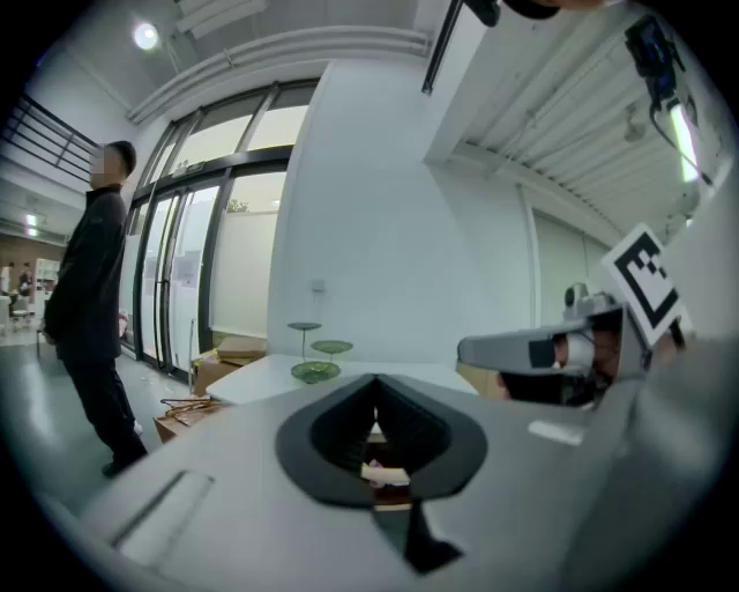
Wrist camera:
At what distance from the camera does point column 450, row 168 appear (m)? Tell me briefly.
Answer: Looks like 1.33 meters.
Need to know how much deeper point column 318, row 356 is than point column 416, row 374. (in m) Tell me briefly.
Answer: Around 0.28 meters, I think.
Measure the straight-line distance from point column 416, row 374 to point column 450, row 168. (in m) Tell me briefly.
Answer: 1.72 meters
What is the distance between the camera and point column 423, row 282 (m)? Answer in a sentence.
Answer: The depth is 1.25 meters.
Is it point column 337, row 246 or point column 259, row 275 that's farther from the camera? Answer in a sentence.
Answer: Point column 259, row 275 is more distant.
How far does point column 386, row 251 lie from the point of view of this shot (m)? Answer in a sentence.
Answer: The camera is 1.25 meters from point column 386, row 251.
Please give distance of point column 423, row 282 from point column 318, row 356. (in m) Answer in a sentence.
Answer: I'd say 0.93 meters.
